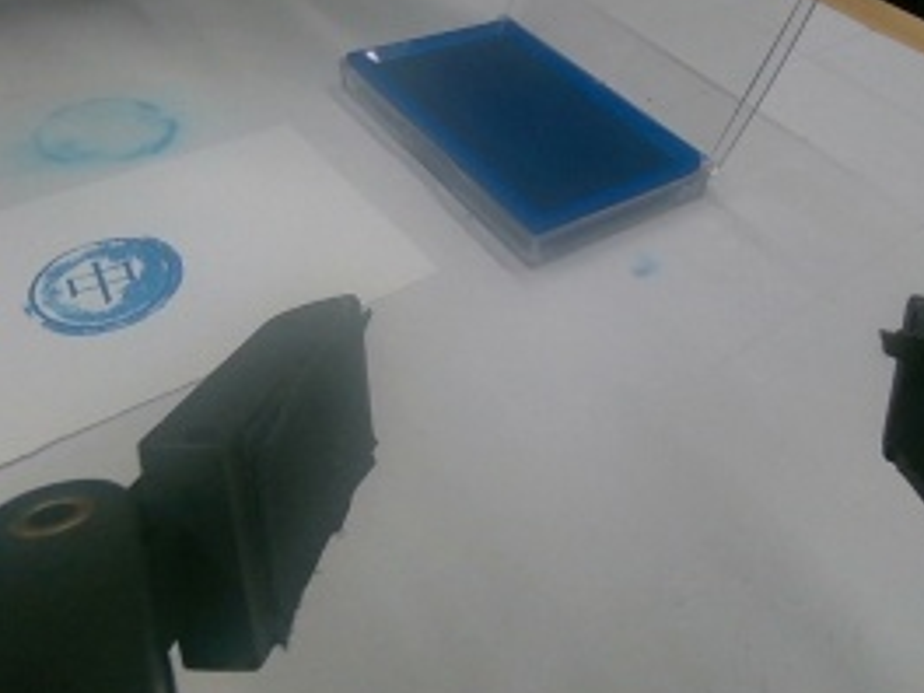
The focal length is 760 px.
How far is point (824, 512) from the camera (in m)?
0.20
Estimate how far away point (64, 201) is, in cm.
25.5
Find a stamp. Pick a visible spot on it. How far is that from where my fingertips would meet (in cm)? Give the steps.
Where the fingertips would meet: at (629, 366), depth: about 11.2 cm
Stamp: at (110, 281), depth: about 23.2 cm
Ahead = object depth - fingertip depth = 23.2 - 11.2 = 12.0 cm
Right of the fingertips: about -15.0 cm
Down from the fingertips: about -1.9 cm
Distance = sqrt(ahead^2 + right^2 + down^2) = sqrt(12.0^2 + (-15.0)^2 + (-1.9)^2) = 19.3 cm
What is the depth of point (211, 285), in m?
0.24
